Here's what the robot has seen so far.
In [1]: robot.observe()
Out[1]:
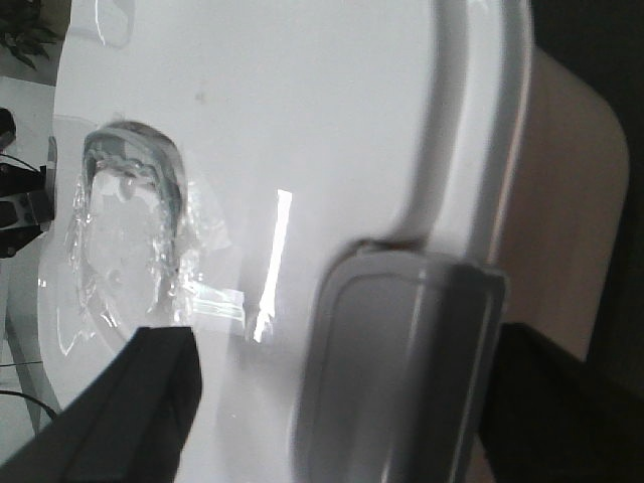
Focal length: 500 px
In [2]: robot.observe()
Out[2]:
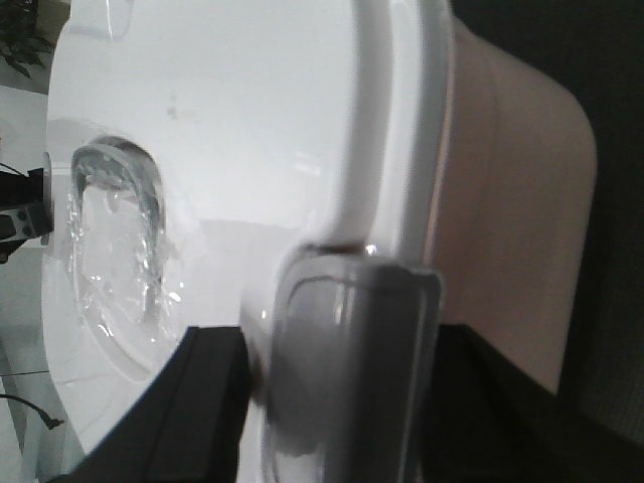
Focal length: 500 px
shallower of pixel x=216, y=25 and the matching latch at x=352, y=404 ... matching latch at x=352, y=404
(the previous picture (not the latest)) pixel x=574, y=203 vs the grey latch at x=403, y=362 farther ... pixel x=574, y=203
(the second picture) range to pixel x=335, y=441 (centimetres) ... 8.6
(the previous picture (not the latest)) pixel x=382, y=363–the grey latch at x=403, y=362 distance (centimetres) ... 0.5
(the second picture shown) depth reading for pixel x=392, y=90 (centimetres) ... 8.7
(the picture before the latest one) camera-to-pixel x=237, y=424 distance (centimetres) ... 13.4
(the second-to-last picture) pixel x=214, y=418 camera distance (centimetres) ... 14.5
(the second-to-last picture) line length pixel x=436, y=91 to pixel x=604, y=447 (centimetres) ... 5.8
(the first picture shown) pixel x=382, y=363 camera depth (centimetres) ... 8.1
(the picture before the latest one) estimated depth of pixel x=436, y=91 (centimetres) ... 8.5
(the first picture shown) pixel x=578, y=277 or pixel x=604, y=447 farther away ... pixel x=578, y=277
